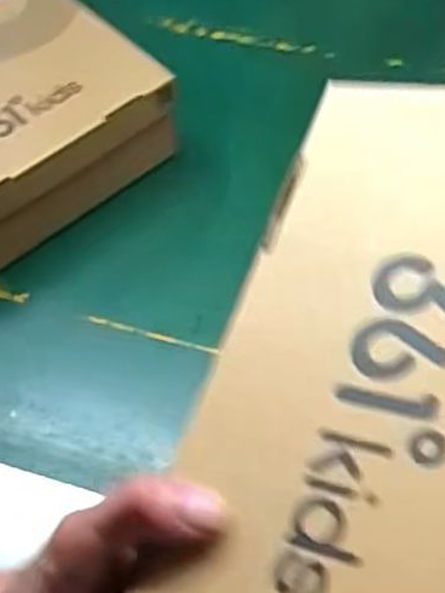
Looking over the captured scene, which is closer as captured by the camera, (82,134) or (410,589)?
(410,589)

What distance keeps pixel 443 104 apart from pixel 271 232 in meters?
0.090

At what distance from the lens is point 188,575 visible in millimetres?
285

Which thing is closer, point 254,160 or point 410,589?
point 410,589

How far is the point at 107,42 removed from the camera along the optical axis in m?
0.847

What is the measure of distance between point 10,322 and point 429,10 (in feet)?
2.273

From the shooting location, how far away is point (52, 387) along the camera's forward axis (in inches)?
31.70

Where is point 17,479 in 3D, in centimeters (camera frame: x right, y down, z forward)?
(-17.6, 15.7, 70.7)

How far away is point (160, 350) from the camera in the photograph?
801 mm

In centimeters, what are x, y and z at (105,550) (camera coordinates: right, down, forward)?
(-4.1, 8.9, 29.0)

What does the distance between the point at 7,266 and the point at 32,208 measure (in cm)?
7.5

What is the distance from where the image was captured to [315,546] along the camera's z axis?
0.922 ft

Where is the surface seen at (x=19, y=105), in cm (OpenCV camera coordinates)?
(-19.9, -18.7, 82.0)

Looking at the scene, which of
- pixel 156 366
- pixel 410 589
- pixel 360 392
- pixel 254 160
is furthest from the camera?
pixel 254 160

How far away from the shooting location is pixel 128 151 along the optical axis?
2.804ft

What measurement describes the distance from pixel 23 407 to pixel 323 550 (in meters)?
0.566

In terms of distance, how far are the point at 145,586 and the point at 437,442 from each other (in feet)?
0.366

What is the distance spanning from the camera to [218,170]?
3.046ft

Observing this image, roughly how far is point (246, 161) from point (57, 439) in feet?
1.197

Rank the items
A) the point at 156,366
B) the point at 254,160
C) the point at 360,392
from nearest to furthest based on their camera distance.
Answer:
the point at 360,392 → the point at 156,366 → the point at 254,160

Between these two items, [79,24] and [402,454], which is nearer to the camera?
[402,454]

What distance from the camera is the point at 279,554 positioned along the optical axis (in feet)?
0.926

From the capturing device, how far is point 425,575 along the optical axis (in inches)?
10.58
